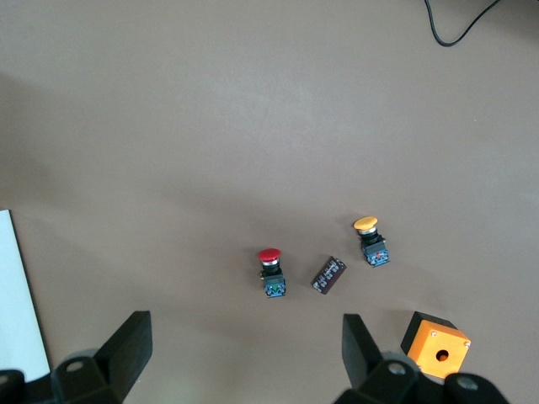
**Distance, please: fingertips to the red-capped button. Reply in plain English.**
About 38.5 centimetres from the red-capped button.

